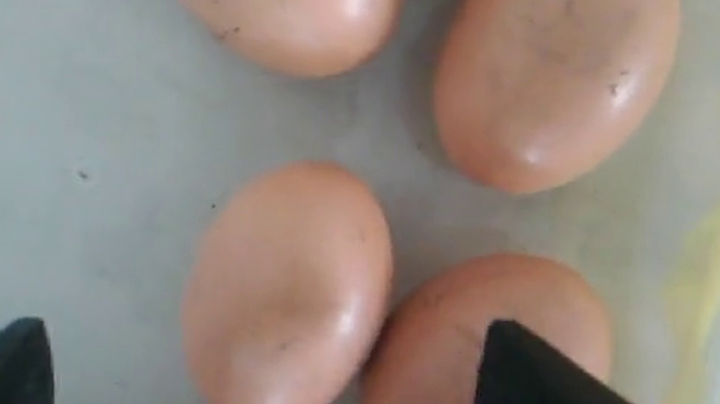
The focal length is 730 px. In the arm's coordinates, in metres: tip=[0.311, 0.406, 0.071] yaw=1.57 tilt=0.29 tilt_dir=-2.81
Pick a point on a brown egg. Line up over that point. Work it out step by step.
Brown egg: at (557, 59)
Going straight down, the gripper lands at: (277, 333)
Offset right in the picture ≈ 0.049 m
Offset up in the picture ≈ 0.053 m
Picture right, in the arm's axes = (cos(yaw), sin(yaw)) = (cos(1.57), sin(1.57)) = (0.001, 1.000)
Picture up, in the arm's axes = (-sin(yaw), cos(yaw)) = (-1.000, 0.001)
Move = offset right × picture right + offset up × picture up = 0.049 × (0.001, 1.000) + 0.053 × (-1.000, 0.001) = (-0.053, 0.049) m
New position = tip + move = (0.311, 0.406) + (-0.053, 0.049) = (0.258, 0.455) m
Length of the move = √((-0.053)² + 0.049²) = 0.072 m
Lined up before the move (within 0.02 m)? 0.072 ≥ 0.02, so no
